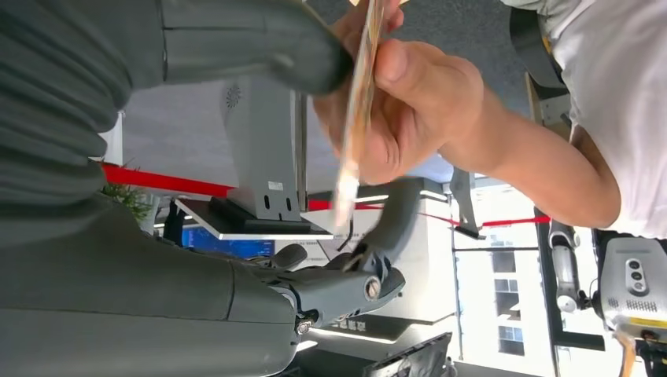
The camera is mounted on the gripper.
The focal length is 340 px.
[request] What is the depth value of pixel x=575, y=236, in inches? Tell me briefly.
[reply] The range from the camera to pixel x=575, y=236 is 63.5 in.
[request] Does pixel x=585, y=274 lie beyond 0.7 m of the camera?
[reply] yes
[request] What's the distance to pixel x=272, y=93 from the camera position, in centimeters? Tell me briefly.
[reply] The depth of pixel x=272, y=93 is 130.3 cm.
